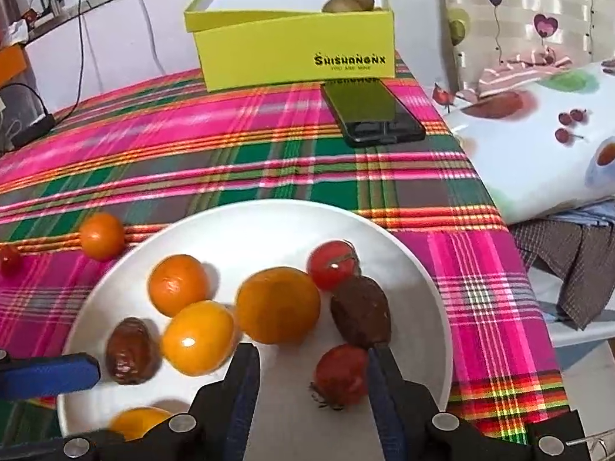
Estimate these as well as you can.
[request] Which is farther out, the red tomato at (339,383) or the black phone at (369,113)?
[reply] black phone
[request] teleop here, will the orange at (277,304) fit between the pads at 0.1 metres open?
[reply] Yes.
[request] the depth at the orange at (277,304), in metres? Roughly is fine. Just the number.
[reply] 0.16
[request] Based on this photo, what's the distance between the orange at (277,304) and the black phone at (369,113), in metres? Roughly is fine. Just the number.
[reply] 0.25
